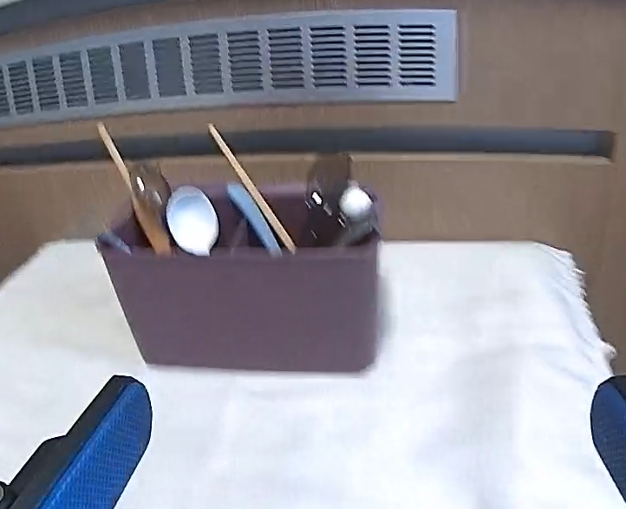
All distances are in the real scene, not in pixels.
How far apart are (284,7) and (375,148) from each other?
0.153 meters

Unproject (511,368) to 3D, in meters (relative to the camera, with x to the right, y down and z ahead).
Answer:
(0.134, 0.079, 0.342)

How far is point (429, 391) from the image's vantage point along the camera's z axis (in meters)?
0.344

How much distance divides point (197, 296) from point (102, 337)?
0.453 ft

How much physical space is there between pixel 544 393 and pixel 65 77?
0.517 metres

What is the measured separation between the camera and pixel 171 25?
0.446m

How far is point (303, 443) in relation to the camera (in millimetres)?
321

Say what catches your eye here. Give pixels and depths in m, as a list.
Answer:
- white spoon (192, 221): 0.381 m
- tilted chopstick (251, 191): 0.379 m

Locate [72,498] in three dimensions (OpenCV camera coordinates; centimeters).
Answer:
(-4.3, 4.3, 8.0)

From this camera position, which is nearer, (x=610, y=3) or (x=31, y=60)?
(x=610, y=3)

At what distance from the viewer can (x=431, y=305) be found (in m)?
0.422

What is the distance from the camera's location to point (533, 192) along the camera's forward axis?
0.467 metres

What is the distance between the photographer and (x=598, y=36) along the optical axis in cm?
38.3

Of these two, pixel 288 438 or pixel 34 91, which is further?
pixel 34 91

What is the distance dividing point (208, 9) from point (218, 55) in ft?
0.143

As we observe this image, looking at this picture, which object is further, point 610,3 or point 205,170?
point 205,170

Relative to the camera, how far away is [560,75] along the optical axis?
1.339 ft

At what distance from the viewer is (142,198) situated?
1.263 feet
